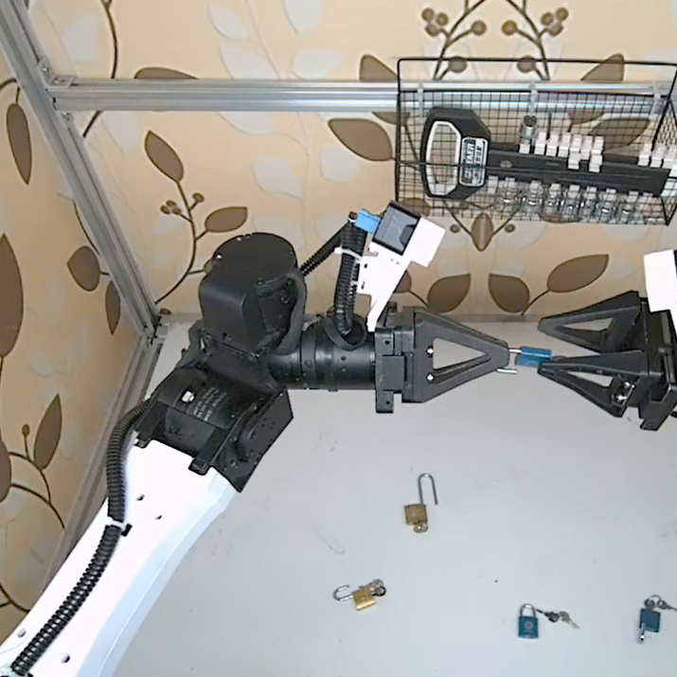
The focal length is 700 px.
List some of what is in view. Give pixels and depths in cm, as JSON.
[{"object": "small brass padlock", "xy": [364, 596], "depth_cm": 90.4}, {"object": "open brass padlock", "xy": [416, 515], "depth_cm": 98.4}]
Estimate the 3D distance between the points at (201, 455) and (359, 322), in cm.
15.2
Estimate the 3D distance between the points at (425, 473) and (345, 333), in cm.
54.6
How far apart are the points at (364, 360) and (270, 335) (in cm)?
7.0
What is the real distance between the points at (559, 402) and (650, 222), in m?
0.463
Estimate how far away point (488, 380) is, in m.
0.543
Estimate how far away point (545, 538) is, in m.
0.966
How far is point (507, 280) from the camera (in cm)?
121.0
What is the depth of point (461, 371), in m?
0.545
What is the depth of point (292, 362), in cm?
51.5
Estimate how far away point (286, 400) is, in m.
0.500
